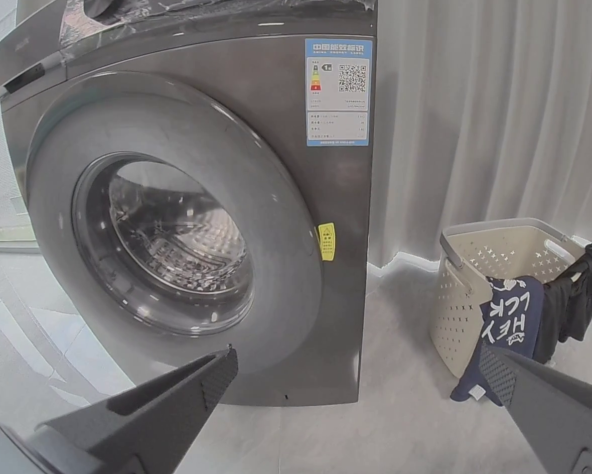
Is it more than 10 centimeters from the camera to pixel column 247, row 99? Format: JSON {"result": true}
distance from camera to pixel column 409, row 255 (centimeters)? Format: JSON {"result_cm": 105.9}
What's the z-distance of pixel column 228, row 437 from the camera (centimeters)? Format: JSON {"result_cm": 54.4}
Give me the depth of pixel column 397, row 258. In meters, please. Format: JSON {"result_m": 1.061}
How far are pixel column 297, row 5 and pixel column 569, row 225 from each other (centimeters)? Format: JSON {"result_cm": 152.2}
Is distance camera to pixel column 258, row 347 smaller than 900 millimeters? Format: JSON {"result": true}
